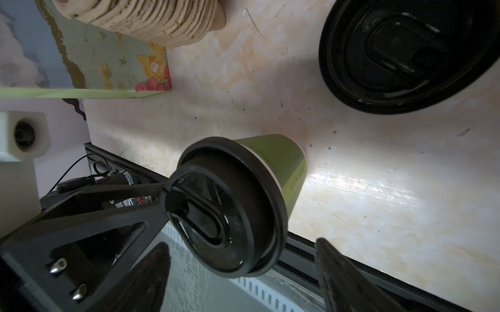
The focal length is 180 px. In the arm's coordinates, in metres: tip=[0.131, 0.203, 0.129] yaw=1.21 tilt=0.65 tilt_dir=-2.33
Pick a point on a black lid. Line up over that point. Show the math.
Black lid: pixel (229, 205)
Going straight down, the gripper lands at: (245, 249)
Gap right in the image ~ -0.009 m
Gap up in the image ~ 0.022 m
Image right, in the arm's axes = (cos(yaw), sin(yaw)) = (cos(1.21), sin(1.21)) = (0.353, 0.936)
Image up, in the arm's axes = (-sin(yaw), cos(yaw)) = (-0.936, 0.353)
Move = gap right * image right + gap up * image up = -0.009 * (0.353, 0.936) + 0.022 * (-0.936, 0.353) = (-0.024, -0.001) m
New position = tip + move = (0.131, 0.203) + (-0.024, -0.001) = (0.107, 0.202) m
Distance to move = sqrt((-0.024)**2 + (-0.001)**2) = 0.024 m
Lined up before the move (within 0.02 m)? 0.024 >= 0.02, so no
